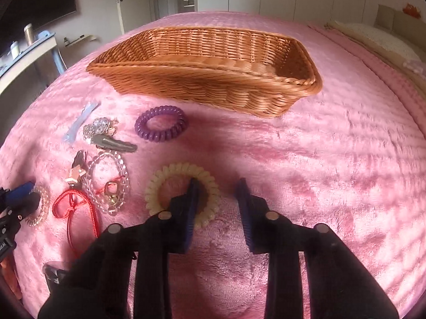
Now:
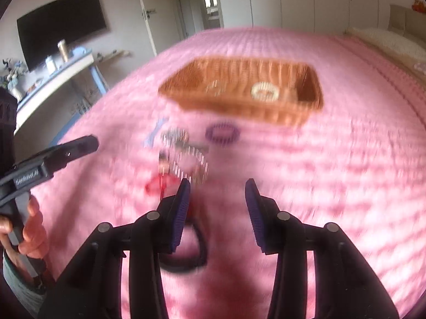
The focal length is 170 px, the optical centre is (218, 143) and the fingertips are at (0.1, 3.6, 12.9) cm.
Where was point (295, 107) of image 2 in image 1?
[275, 83]
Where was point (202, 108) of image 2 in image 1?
[143, 88]
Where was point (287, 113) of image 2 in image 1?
[263, 93]
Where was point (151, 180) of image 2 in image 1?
[60, 198]
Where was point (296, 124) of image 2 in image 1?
[277, 111]
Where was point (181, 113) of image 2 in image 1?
[117, 96]
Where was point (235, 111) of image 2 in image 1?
[186, 91]
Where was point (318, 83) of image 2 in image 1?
[307, 55]
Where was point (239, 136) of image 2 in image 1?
[186, 129]
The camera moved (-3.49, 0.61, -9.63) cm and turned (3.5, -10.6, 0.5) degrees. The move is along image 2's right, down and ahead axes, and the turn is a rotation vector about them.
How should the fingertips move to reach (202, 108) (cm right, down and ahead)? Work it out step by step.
In image 1: (143, 88)
Lens distortion: too large to triangulate
Depth: about 30.3 cm
Right of the camera: about -3.0 cm
Down from the camera: about -6.4 cm
Offset = (right, down, depth) - fingertips = (-3.0, -6.4, 30.3) - (0.1, 3.6, 12.9) = (-3.1, -10.0, 17.4) cm
If I closed now, would that point be between the fingertips? no
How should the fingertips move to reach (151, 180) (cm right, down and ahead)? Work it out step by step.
In image 1: (60, 198)
Lens distortion: too large to triangulate
Depth: about 22.4 cm
Right of the camera: about -9.6 cm
Down from the camera: about 5.3 cm
Offset = (right, down, depth) - fingertips = (-9.6, 5.3, 22.4) - (0.1, 3.6, 12.9) = (-9.7, 1.7, 9.5) cm
If I closed now, would that point be between the fingertips? no
